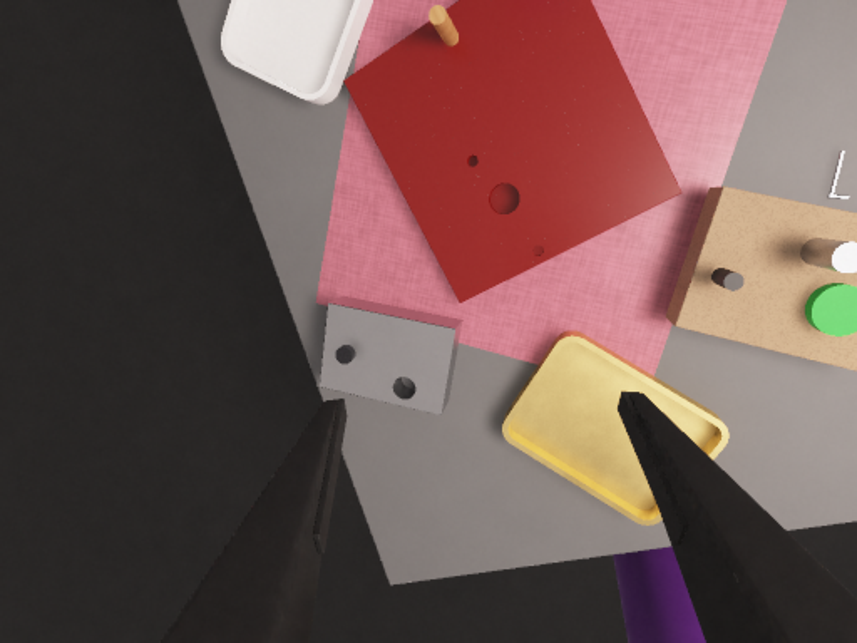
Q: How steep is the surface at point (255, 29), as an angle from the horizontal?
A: 0°.
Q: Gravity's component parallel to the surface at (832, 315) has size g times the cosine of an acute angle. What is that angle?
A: 90°.
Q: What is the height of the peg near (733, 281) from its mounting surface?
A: 3 cm.
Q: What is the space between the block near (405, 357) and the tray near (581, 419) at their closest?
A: 5 cm.
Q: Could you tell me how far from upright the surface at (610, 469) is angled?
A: 90°.
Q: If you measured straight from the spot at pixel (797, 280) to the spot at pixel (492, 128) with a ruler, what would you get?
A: 24 cm.
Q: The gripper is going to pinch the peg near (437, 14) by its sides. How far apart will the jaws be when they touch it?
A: 1 cm.
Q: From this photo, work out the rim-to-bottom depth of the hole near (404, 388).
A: 3 cm.
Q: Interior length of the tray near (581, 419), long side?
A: 14 cm.
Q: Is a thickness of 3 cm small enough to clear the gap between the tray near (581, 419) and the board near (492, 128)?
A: Yes.
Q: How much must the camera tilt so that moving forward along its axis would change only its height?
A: 18°.
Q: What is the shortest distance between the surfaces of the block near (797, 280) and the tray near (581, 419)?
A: 5 cm.
